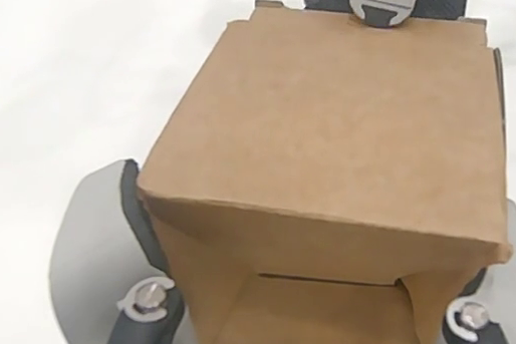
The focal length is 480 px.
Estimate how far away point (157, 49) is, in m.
0.268
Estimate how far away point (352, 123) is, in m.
0.114
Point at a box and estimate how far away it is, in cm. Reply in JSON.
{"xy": [323, 180], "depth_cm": 9.8}
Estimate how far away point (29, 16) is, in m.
0.281
